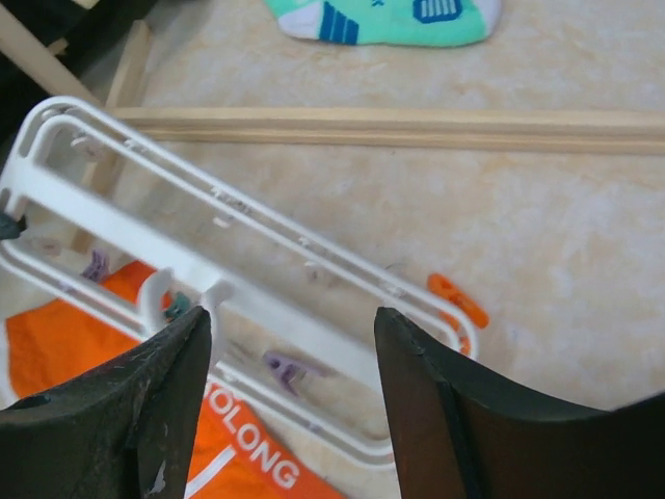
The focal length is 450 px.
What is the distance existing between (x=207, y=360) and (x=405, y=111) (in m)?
0.30

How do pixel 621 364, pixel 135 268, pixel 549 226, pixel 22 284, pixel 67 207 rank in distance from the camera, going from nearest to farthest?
pixel 67 207
pixel 621 364
pixel 549 226
pixel 135 268
pixel 22 284

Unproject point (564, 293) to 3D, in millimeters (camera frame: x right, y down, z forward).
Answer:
(181, 35, 360)

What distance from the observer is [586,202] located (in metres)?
0.38

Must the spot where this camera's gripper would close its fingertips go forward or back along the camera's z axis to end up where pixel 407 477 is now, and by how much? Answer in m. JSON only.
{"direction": "back", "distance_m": 0.041}

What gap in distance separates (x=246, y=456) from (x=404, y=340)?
28.8 cm

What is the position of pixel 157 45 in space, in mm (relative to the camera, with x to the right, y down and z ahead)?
(-204, -237, 509)

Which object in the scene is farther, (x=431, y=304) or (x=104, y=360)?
(x=104, y=360)

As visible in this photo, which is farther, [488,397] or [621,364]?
[621,364]

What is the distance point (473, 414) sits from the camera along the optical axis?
6.9 cm

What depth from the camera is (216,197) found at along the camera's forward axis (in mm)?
310

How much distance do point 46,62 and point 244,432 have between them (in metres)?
0.35

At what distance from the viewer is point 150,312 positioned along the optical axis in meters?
0.28

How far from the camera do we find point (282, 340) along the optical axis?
0.38m

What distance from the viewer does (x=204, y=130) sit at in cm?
43.9

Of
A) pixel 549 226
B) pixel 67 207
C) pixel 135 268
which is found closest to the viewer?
pixel 67 207

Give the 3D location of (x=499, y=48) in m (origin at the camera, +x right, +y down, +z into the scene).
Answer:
(0.159, -0.193, 0.438)

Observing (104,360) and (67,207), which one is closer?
(67,207)

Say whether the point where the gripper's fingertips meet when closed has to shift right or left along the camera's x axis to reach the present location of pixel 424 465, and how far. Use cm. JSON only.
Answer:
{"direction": "right", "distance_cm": 3.1}

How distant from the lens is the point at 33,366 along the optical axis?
1.294ft

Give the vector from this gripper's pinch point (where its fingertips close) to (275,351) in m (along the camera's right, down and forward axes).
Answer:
(-0.036, 0.064, 0.226)

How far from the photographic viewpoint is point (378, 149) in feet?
1.39

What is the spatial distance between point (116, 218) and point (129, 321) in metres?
0.08

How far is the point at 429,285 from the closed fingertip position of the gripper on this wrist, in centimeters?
24.5

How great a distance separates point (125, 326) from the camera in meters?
0.30

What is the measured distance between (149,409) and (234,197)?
0.774 feet

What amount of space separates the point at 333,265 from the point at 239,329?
11.4cm
